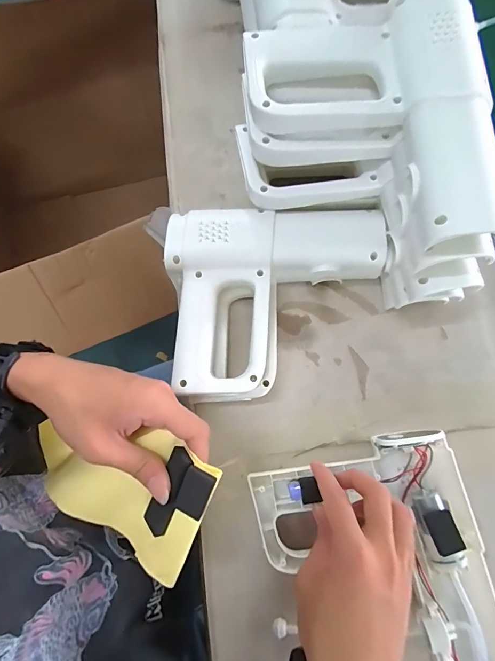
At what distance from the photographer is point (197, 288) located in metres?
0.360

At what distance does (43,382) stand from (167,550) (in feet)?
0.500

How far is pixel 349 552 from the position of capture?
25.7 centimetres

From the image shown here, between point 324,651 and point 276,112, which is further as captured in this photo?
point 276,112

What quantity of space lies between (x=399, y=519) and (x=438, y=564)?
0.080 metres

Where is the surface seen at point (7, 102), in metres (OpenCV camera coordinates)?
(-0.596, -0.565, 0.919)

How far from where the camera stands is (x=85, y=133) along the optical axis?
1082 millimetres

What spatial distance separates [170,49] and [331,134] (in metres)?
0.288

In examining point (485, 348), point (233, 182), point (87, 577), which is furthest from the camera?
point (233, 182)

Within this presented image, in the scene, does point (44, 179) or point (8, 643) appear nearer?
point (8, 643)

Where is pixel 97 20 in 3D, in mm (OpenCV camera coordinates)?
(-316, -653, 784)

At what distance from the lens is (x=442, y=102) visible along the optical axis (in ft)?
0.897

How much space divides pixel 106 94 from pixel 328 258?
0.968m

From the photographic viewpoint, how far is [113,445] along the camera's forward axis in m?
0.260

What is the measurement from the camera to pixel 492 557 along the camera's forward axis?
0.352 metres

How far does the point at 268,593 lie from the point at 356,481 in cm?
14.0

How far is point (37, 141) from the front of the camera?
3.415ft

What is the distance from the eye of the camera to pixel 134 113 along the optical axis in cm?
108.2

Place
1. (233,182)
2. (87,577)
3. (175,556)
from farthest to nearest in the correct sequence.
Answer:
(233,182), (87,577), (175,556)

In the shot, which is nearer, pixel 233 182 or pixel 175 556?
pixel 175 556

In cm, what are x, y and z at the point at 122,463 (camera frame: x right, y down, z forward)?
(-8.8, 9.3, 26.3)

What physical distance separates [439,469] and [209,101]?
0.468 m

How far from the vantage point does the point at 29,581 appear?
258mm
